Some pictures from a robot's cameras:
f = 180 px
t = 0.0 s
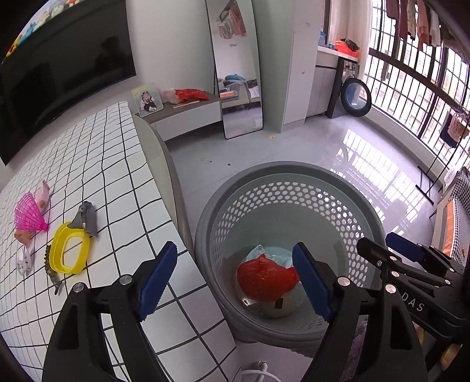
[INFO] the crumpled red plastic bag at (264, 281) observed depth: 33cm.
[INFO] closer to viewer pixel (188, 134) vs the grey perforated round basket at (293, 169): The grey perforated round basket at (293, 169).
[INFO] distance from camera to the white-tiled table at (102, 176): 24cm.
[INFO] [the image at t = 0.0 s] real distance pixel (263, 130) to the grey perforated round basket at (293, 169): 150cm.
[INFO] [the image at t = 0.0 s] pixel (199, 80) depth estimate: 127cm.
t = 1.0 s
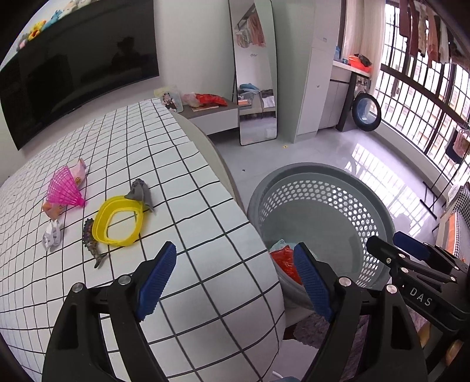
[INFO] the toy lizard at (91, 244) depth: 16cm.
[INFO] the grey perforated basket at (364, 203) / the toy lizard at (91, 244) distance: 46cm.
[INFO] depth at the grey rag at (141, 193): 19cm.
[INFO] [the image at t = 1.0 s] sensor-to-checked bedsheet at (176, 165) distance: 28cm.
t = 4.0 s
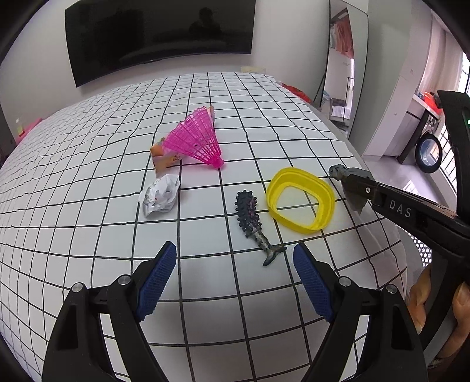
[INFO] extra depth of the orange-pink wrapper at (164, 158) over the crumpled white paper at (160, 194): 3cm.
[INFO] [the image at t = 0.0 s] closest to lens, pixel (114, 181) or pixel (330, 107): Pixel (114, 181).
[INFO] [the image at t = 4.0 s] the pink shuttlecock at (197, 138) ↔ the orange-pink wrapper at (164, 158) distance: 5cm.
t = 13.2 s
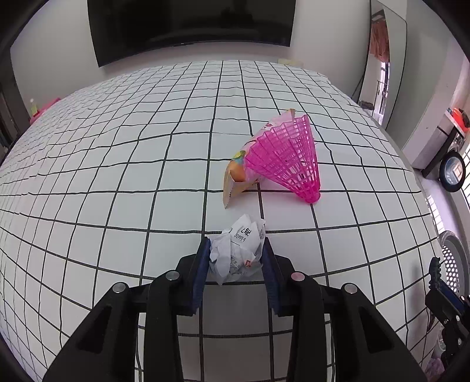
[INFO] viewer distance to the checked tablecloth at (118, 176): 16cm.
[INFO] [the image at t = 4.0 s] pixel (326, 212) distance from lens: 17cm.
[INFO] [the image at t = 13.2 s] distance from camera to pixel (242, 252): 11cm.
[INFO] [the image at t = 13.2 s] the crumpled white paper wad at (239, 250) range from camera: 11cm.
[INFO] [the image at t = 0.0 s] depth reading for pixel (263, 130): 165cm.
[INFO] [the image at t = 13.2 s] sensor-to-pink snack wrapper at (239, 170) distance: 12cm.
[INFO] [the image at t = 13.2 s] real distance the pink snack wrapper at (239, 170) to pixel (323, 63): 144cm.
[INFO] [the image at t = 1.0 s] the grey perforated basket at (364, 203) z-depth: 29cm.
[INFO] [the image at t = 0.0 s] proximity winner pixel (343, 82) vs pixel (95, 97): Pixel (95, 97).
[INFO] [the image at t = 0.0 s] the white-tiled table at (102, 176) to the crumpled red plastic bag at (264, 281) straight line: 36cm.
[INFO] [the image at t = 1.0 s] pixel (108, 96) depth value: 95cm.
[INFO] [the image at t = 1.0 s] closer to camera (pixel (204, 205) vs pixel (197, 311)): Pixel (197, 311).
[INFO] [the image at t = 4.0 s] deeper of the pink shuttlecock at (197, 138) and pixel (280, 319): The pink shuttlecock at (197, 138).
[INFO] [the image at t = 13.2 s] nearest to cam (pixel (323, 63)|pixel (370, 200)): Pixel (370, 200).
